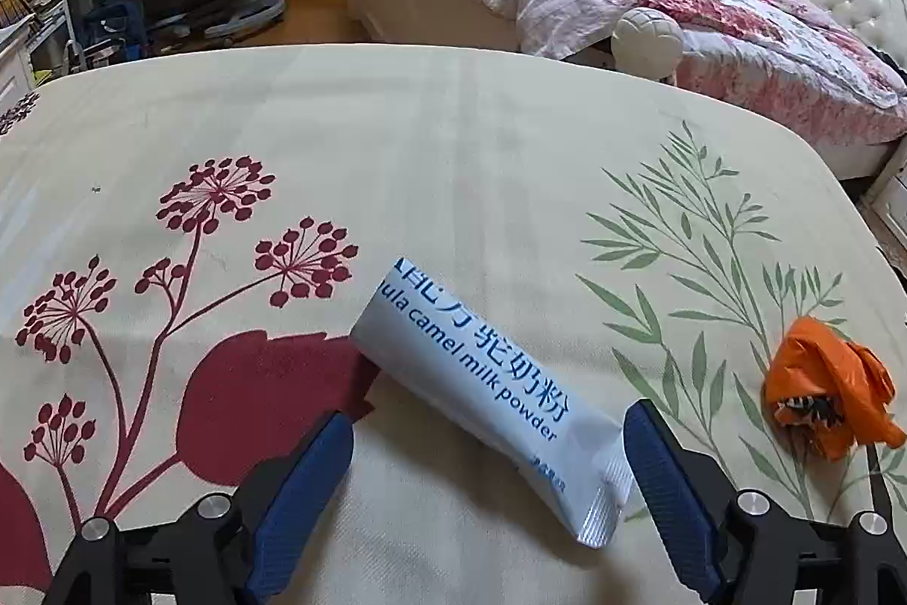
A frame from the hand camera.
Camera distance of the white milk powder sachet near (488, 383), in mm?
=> 114 millimeters.
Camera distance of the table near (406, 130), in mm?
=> 222 millimeters.
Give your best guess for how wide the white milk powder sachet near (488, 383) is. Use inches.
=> 1.0 inches.
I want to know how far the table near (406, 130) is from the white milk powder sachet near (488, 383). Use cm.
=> 15.7 centimeters.
